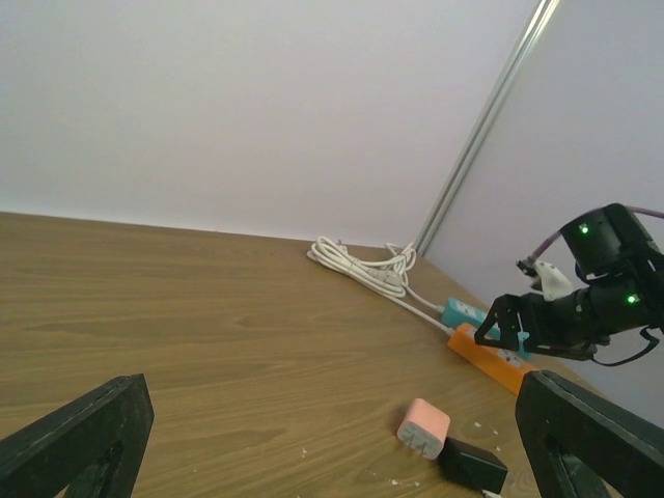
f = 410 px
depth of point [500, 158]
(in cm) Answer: approx. 88.0 centimetres
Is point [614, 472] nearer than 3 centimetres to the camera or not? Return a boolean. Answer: false
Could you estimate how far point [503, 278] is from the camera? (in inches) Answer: approx. 33.6 inches
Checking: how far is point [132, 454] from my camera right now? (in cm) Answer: approx. 8.7 centimetres
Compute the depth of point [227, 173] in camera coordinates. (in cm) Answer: approx. 63.8 centimetres
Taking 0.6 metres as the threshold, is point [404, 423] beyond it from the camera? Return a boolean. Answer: false
